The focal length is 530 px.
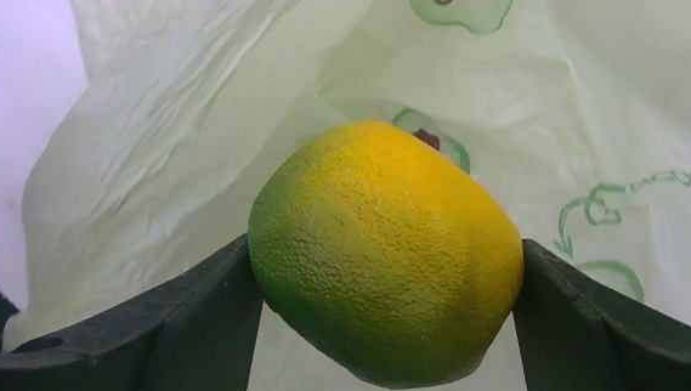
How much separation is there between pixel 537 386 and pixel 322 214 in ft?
0.208

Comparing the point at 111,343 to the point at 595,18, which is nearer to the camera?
the point at 111,343

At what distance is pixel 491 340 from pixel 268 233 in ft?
0.186

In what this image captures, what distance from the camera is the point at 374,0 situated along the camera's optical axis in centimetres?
23.8

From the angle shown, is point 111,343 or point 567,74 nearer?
point 111,343

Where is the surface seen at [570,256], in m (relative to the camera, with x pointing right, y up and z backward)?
(0.096, -0.026, -0.218)

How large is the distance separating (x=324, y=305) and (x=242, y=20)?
0.157m

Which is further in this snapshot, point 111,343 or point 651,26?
point 651,26

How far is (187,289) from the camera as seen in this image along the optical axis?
105 millimetres

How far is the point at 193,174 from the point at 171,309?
0.504ft

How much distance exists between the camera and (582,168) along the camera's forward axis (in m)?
0.218

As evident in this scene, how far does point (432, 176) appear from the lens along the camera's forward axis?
120 millimetres

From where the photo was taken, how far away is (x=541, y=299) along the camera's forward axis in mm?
115

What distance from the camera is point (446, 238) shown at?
113 millimetres

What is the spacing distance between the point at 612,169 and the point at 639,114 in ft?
0.086

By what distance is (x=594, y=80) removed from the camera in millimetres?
219

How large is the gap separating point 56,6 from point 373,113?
17.9cm

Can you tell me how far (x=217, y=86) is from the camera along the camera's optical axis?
23.3cm

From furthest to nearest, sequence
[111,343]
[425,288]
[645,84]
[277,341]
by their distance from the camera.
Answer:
[277,341] → [645,84] → [425,288] → [111,343]

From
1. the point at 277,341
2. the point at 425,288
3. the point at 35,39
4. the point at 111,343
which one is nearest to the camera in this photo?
the point at 111,343

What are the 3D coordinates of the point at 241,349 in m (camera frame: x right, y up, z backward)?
(-0.024, -0.036, -0.128)

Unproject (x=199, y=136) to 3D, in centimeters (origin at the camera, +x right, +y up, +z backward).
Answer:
(-6.4, 2.6, -24.1)

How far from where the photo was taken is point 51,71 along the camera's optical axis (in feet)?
0.925
